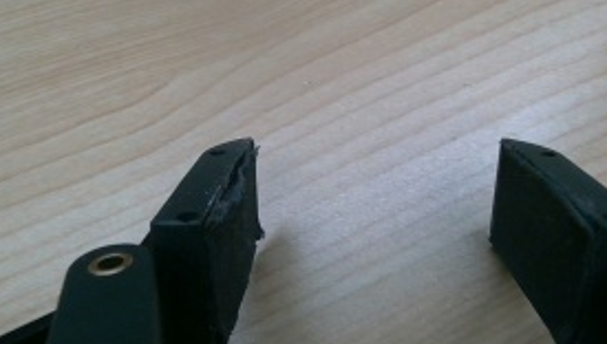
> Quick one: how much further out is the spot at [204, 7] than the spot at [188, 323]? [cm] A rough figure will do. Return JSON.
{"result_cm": 8}
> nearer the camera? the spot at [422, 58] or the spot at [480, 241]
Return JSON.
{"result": "spot at [480, 241]"}
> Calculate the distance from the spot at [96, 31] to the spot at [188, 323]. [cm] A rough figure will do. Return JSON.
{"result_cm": 12}
